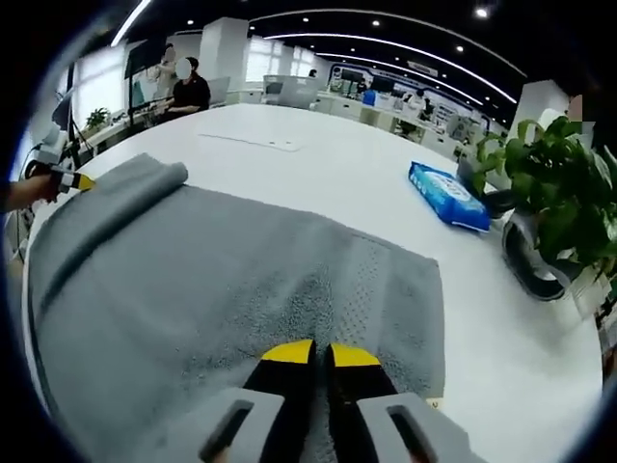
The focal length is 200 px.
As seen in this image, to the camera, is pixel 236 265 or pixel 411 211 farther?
pixel 411 211

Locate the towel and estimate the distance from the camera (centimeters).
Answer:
[222,281], 13.0 centimeters

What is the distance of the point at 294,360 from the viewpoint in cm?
8.3

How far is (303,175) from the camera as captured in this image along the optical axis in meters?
0.28

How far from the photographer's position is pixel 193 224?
0.16m

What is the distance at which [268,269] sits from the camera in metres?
0.14

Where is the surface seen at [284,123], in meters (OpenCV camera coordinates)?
(-0.100, -0.382, 0.541)

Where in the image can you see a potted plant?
(559, 203)

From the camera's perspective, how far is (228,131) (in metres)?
0.43

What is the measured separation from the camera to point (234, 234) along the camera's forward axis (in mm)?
161

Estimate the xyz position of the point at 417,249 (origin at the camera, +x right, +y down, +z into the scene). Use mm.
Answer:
(111, 2, 205)

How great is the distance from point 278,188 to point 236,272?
142 millimetres

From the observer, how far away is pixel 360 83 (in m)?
4.02

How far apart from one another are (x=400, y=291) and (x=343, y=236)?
0.06 m

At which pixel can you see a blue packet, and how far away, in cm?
(445, 196), 25.9 cm

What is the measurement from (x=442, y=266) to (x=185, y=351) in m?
0.24

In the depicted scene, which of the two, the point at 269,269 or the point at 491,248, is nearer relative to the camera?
the point at 269,269

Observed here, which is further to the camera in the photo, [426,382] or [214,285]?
[214,285]

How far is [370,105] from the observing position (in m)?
2.39

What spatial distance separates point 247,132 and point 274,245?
1.377 ft
